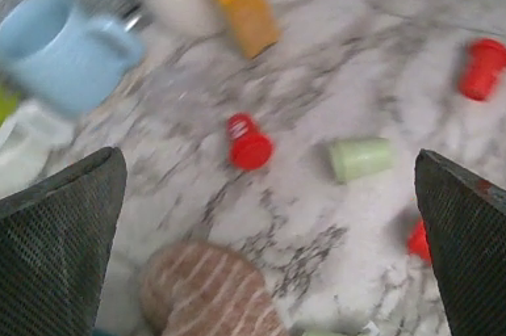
Left or right: which way must the jaws travel to line up with the brown striped cloth seen at x=214, y=334? Reply in plain English.
Should be left.
Tell me whether the jaws would still fall short of the brown striped cloth seen at x=214, y=334 once pushed 2.6 cm along their axis.
No.
